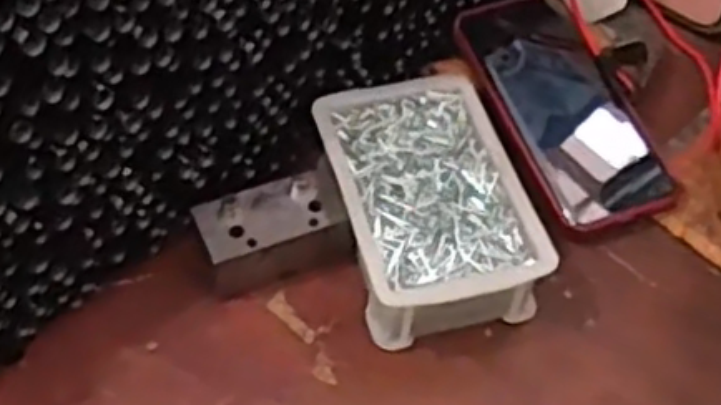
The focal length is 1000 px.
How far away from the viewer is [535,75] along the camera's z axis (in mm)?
1044

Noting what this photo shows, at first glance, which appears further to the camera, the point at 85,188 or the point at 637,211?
the point at 637,211

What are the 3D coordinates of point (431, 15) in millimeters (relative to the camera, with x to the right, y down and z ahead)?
(45, -118, 631)

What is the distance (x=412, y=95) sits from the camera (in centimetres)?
58.2

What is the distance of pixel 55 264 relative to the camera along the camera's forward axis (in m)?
0.509

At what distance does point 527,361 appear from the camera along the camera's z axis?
528 millimetres

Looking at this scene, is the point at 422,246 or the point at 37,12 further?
the point at 422,246

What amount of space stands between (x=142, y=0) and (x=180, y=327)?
6.88 inches

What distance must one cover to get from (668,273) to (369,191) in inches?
7.04

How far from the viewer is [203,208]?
21.25 inches

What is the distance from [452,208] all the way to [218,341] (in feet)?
0.466

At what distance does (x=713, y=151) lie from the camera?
620 mm

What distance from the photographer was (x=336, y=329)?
21.09 inches

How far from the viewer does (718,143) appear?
0.619 m

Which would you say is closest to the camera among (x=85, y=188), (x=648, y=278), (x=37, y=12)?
(x=37, y=12)

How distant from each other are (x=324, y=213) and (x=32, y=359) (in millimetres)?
168

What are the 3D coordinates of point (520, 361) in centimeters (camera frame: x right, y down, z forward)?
(8.5, 8.4, 52.8)

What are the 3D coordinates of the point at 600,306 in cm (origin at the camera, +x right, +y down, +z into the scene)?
(13.3, 5.8, 55.2)

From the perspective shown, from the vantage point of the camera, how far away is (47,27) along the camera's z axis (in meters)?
0.441

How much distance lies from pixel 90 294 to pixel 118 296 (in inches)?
0.59

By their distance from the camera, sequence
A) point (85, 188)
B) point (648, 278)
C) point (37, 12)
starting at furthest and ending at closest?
point (648, 278) > point (85, 188) > point (37, 12)

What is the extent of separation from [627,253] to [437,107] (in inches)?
5.40

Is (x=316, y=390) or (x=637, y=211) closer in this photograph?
(x=316, y=390)
